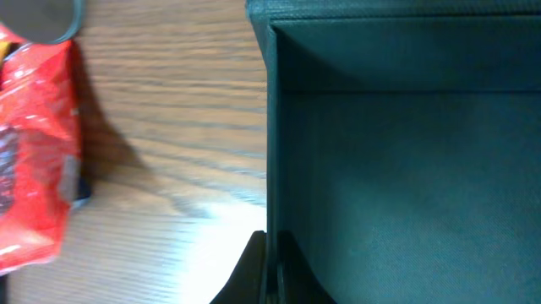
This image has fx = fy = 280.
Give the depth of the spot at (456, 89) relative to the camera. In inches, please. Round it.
6in.
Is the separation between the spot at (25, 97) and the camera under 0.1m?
No.
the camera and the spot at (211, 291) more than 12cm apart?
Yes.
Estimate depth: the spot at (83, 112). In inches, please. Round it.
8in.
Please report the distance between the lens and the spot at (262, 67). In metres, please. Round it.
0.18m.
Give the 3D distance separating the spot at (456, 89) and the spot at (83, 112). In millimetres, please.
249mm.
